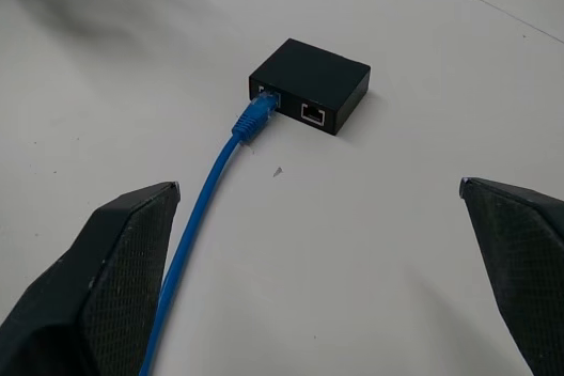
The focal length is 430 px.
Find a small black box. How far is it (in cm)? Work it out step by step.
Location: (320, 85)
Edge pixels: (262, 63), (357, 103)
Apparent span = sqrt((357 - 262)^2 + (103 - 63)^2) = 103 px
Real span ≈ 5.5 cm
Distance = focal length * real span / apparent span = 430 * 5.5 / 103 = 23.0 cm
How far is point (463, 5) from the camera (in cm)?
30.4
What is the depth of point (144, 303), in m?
0.08
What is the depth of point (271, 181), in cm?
19.6
